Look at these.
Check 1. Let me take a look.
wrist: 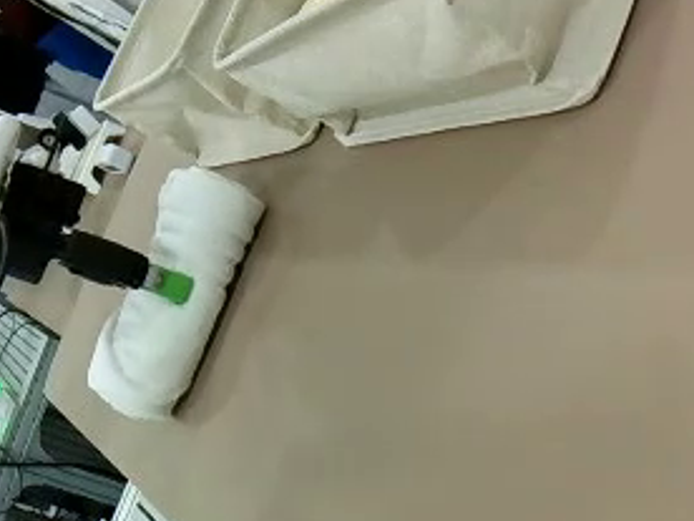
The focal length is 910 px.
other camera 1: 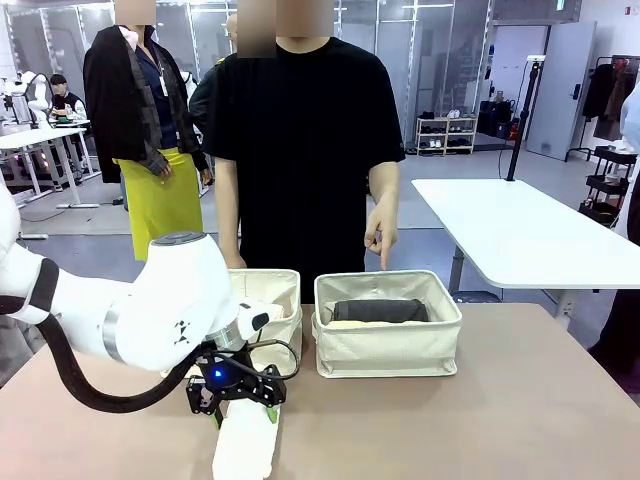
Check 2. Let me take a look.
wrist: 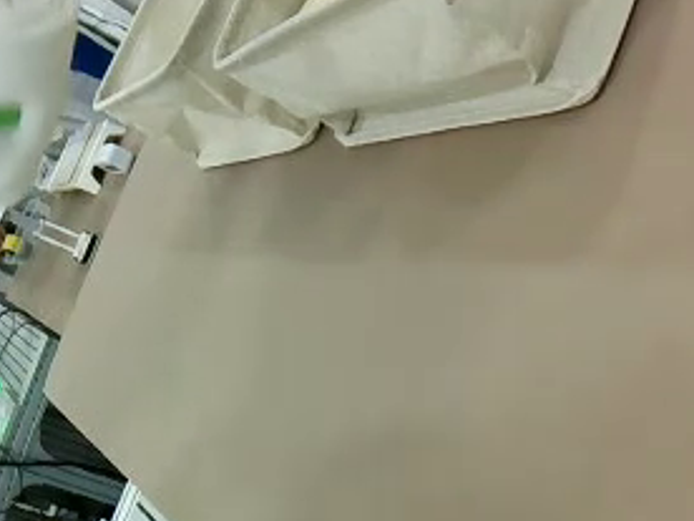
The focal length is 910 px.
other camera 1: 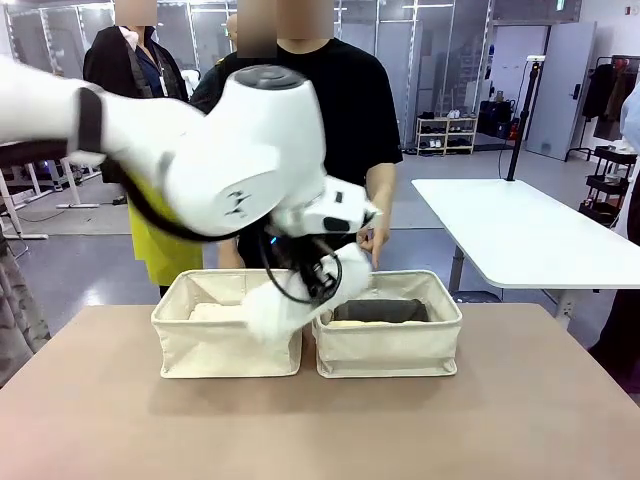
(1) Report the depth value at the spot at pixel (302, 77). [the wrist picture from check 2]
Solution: 55.9 cm
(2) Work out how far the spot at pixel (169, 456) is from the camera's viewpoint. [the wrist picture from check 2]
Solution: 72.4 cm
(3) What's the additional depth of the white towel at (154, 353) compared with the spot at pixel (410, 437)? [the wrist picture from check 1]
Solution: 25.0 cm
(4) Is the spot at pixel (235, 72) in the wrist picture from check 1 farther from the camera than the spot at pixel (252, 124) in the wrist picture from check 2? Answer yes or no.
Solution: No
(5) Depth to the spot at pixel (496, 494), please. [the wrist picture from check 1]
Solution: 39.7 cm
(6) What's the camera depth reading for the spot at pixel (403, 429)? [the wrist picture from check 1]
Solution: 47.7 cm
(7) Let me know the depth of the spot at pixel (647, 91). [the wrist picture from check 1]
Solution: 43.1 cm
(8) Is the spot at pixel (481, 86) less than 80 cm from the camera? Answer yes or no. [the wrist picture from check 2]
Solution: Yes
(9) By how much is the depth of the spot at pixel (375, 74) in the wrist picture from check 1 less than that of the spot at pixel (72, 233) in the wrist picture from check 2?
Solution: 160.0 cm
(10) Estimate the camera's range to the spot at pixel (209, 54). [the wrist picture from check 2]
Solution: 67.6 cm
